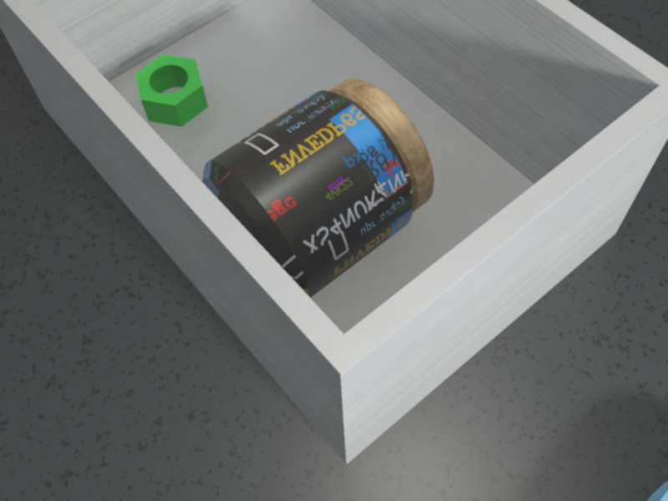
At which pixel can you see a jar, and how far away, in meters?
[326, 180], 0.353 meters

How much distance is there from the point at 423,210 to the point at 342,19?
0.157 meters

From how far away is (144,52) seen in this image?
50.0 cm

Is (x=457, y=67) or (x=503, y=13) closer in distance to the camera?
(x=503, y=13)

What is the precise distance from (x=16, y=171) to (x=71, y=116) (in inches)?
2.98

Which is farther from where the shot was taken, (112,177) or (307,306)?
(112,177)

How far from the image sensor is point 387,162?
36.4 centimetres

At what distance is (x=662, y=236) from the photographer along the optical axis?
0.428 m

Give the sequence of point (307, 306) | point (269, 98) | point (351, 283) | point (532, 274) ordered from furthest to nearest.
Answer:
point (269, 98) → point (351, 283) → point (532, 274) → point (307, 306)

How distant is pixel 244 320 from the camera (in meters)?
0.359

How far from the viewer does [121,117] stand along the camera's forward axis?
328 mm

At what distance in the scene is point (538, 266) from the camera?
0.358 metres

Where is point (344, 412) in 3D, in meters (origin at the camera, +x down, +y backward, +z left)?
(0.065, -0.303, -0.004)

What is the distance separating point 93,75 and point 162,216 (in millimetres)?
73

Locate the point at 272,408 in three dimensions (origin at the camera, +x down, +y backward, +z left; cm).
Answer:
(8.0, -38.4, 3.1)

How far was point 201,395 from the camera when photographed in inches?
15.32

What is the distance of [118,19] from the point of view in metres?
0.468

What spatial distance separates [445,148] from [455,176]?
2.2 centimetres
